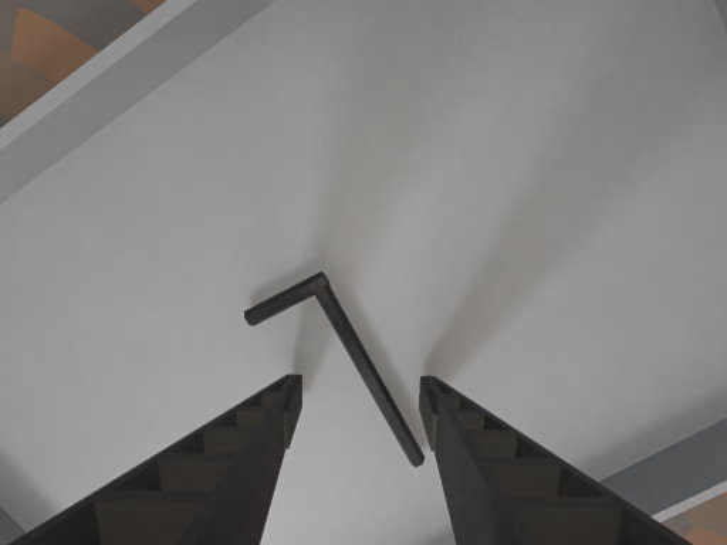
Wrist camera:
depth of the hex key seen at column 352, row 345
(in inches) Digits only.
4.0
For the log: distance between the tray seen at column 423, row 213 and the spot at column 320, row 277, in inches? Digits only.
1.5
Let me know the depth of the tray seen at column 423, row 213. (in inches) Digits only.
3.9
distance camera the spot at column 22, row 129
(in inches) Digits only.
3.2
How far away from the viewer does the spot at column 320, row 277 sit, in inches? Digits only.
3.9
